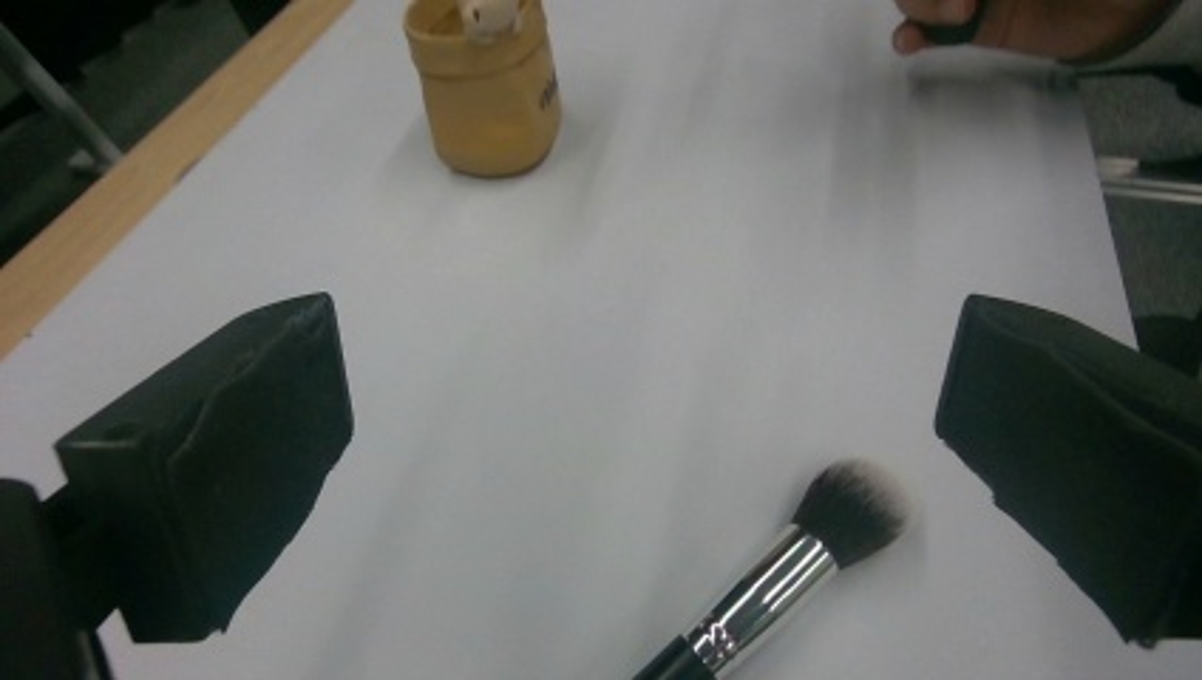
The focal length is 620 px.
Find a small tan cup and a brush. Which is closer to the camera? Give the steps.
Small tan cup: pixel (489, 86), depth ≈ 30.2 cm
Brush: pixel (849, 517), depth ≈ 19.2 cm
Comparison: 19.2 < 30.2
Closer to the camera: brush
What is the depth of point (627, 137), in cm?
35.4
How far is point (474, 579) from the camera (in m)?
0.218
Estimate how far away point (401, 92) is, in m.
0.414
